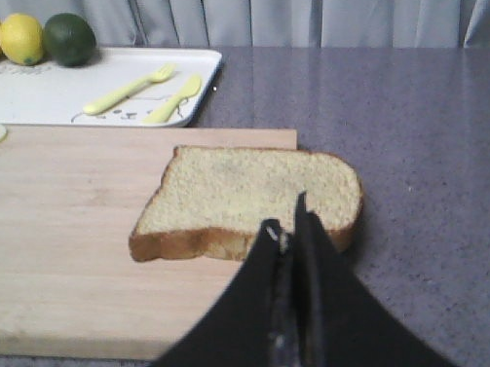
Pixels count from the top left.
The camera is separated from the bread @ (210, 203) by 31 centimeters.
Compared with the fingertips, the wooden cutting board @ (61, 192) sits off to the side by 17 centimeters to the left.
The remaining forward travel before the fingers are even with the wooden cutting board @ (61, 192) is 22 centimeters.
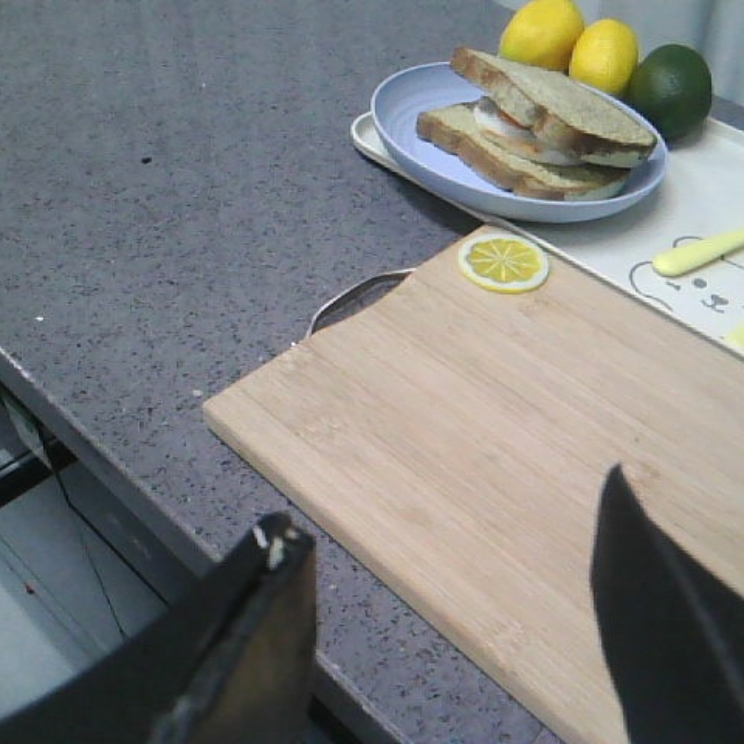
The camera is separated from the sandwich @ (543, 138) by 52 centimeters.
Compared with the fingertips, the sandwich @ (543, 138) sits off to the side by 7 centimeters to the right.
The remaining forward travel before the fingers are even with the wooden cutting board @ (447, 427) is 25 centimeters.
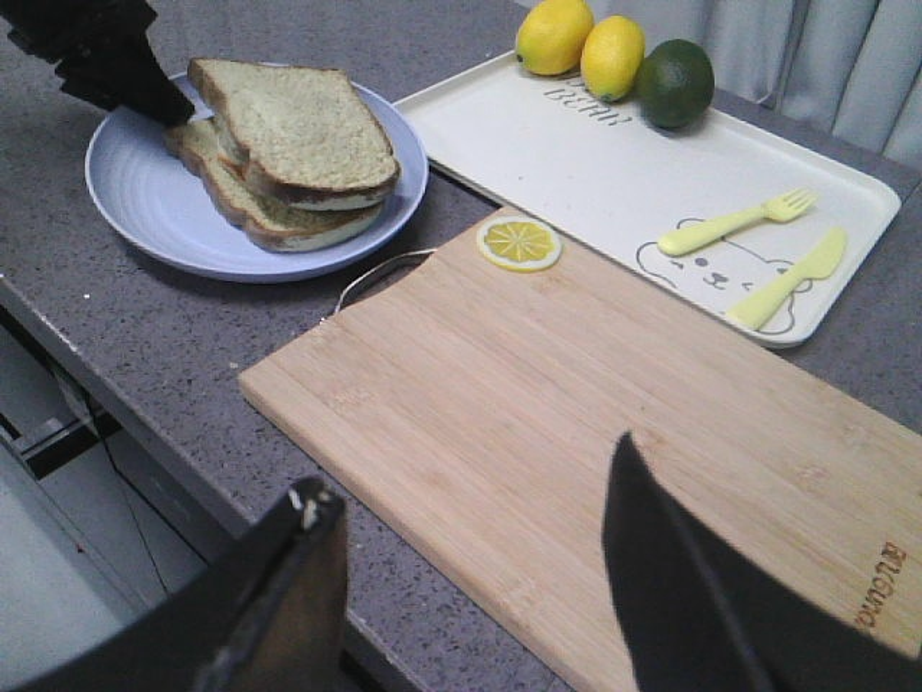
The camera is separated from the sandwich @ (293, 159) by 46 centimeters.
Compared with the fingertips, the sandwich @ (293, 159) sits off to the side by 11 centimeters to the left.
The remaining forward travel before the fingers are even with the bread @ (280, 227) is 36 centimeters.
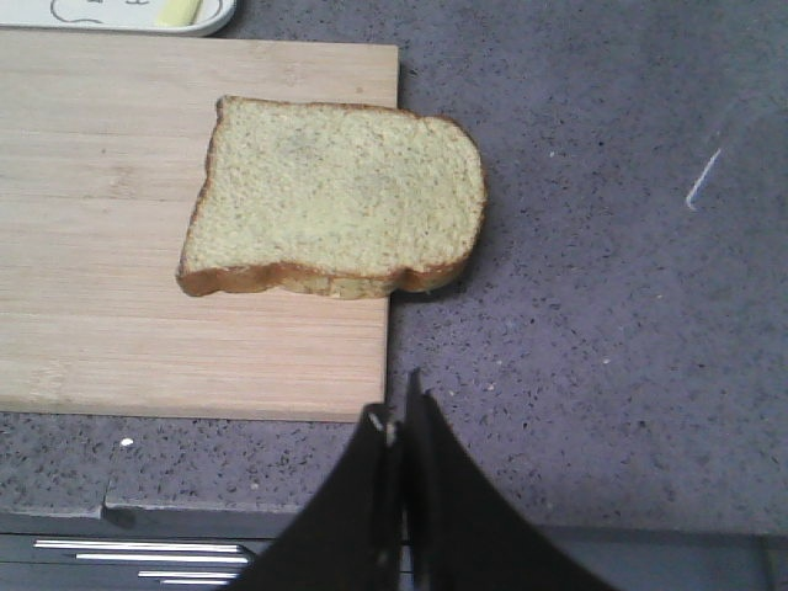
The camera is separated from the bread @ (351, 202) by 30 centimeters.
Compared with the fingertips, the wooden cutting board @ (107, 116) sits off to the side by 16 centimeters to the left.
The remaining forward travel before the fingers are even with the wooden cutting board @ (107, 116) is 26 centimeters.
